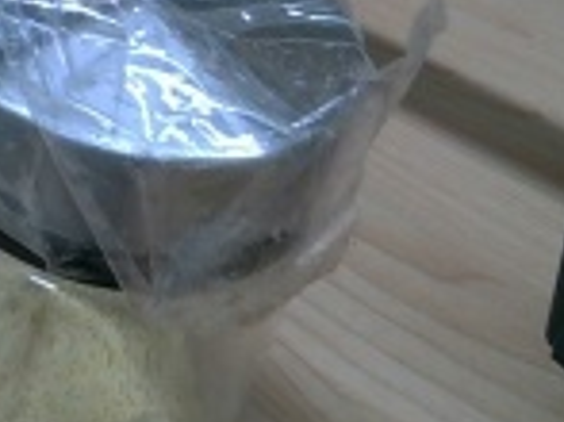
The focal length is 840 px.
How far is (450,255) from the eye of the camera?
0.25 metres

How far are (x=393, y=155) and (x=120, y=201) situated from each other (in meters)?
0.20

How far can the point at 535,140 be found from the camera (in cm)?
30.6

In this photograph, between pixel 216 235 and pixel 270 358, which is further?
pixel 270 358

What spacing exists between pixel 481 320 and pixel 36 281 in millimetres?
162

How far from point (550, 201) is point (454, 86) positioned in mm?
60

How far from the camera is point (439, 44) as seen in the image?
0.34 m

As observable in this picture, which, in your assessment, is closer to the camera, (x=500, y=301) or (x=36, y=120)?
(x=36, y=120)

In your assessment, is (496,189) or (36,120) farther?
(496,189)

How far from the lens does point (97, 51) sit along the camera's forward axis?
84mm

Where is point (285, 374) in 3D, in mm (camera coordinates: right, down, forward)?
(0, 37, 202)

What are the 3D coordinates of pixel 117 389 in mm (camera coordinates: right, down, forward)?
(-22, 24, 111)

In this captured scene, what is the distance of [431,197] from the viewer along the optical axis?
0.27 m

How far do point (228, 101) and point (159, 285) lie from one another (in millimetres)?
21

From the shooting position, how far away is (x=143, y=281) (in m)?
0.09

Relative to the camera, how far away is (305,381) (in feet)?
0.66

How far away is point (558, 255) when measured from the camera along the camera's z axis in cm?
26.4
